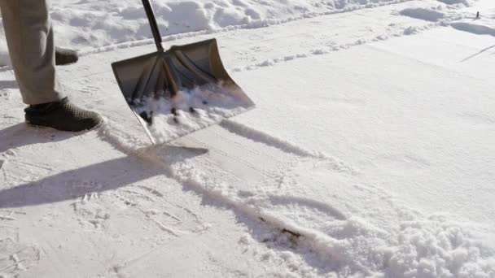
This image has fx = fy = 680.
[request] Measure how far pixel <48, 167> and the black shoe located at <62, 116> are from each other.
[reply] 0.9 feet.
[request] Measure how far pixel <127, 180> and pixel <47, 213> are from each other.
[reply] 0.9 feet.
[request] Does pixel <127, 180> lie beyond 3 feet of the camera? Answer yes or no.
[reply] Yes.
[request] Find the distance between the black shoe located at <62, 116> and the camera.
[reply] 7.7 feet.
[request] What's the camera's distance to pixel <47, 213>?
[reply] 6.4 feet.
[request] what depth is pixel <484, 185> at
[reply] 6.7 feet.
